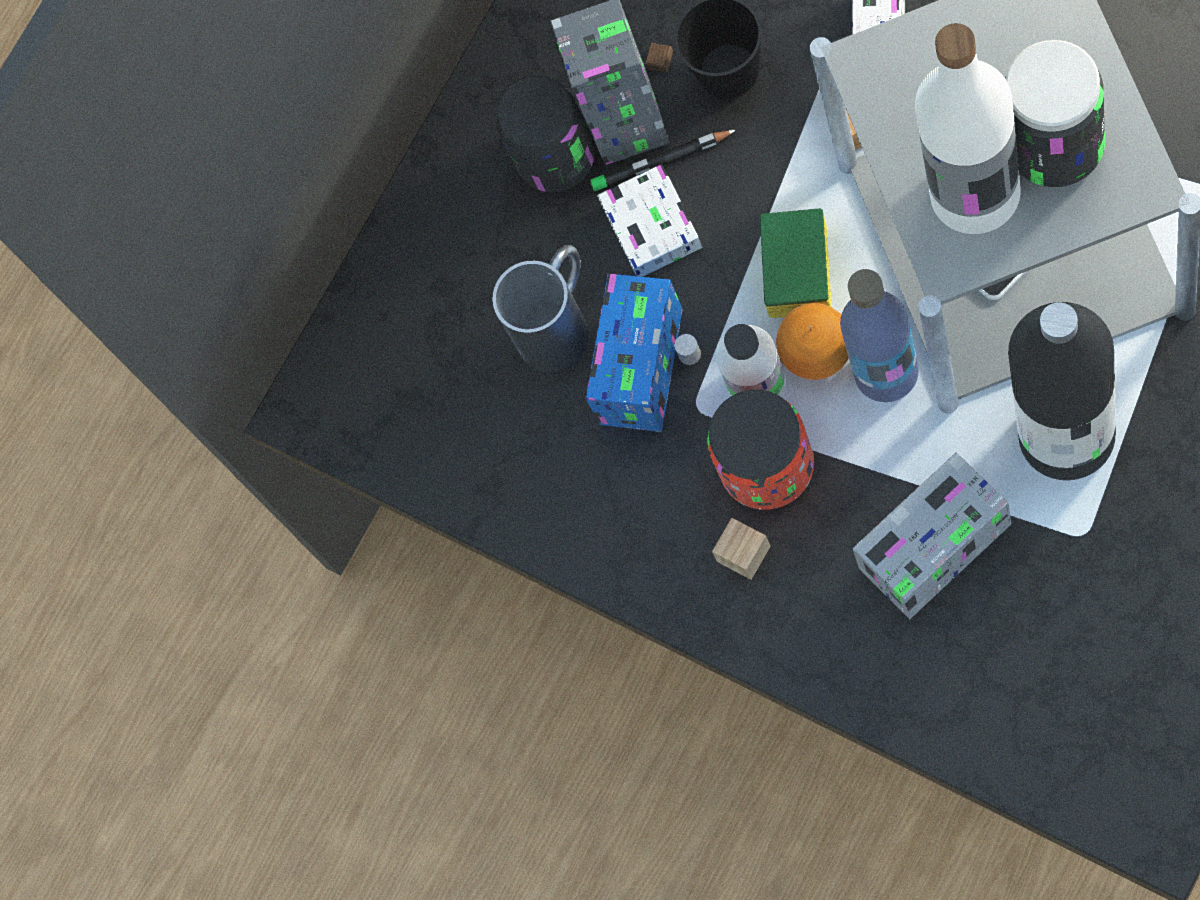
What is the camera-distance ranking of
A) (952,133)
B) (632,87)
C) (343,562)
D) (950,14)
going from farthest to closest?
1. (343,562)
2. (632,87)
3. (950,14)
4. (952,133)

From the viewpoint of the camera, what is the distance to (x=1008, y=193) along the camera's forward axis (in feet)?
8.065

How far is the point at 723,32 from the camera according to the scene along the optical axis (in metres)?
2.868

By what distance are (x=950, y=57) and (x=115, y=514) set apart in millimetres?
1589

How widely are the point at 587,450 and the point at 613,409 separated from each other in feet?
0.225

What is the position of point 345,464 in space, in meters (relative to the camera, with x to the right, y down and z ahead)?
(-0.242, 0.014, 2.830)

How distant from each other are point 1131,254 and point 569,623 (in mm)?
916

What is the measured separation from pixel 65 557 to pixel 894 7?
4.195 feet

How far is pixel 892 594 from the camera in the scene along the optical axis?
2.658m

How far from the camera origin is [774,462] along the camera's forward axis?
2.649m

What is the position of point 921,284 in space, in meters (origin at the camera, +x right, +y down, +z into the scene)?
(0.270, -0.139, 2.504)

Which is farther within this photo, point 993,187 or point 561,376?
point 561,376

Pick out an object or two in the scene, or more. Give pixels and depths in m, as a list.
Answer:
- cap (687, 349): 2.776 m
- sponge (794, 260): 2.771 m

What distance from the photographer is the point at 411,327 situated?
9.383 feet

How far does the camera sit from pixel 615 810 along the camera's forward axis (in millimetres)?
3325

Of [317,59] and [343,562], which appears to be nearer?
[317,59]

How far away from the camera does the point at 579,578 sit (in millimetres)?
2757

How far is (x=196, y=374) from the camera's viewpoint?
287.5 cm
